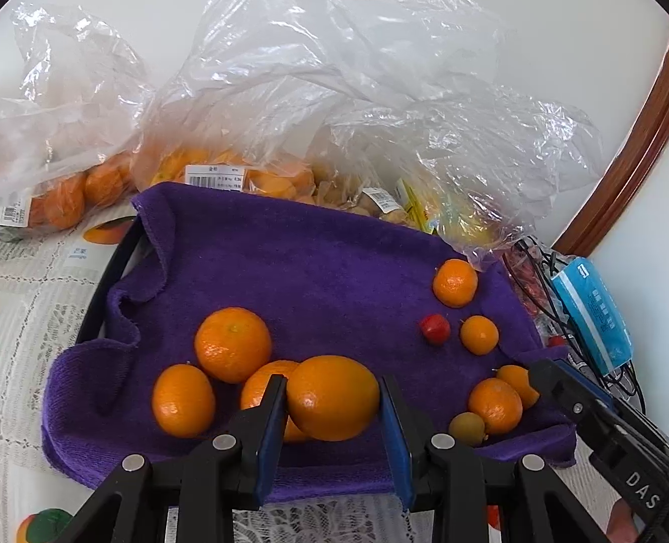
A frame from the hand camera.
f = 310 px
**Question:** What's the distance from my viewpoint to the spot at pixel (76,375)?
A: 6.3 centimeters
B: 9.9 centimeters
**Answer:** B

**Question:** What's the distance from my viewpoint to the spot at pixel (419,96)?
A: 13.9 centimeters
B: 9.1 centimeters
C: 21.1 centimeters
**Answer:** B

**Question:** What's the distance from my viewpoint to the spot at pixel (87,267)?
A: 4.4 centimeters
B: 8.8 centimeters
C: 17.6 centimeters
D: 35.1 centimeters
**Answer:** C

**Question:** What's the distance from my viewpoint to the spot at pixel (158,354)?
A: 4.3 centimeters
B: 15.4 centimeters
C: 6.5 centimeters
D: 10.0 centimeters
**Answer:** B

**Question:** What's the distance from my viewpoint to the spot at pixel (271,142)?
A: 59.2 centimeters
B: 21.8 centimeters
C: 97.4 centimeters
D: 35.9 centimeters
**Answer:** B

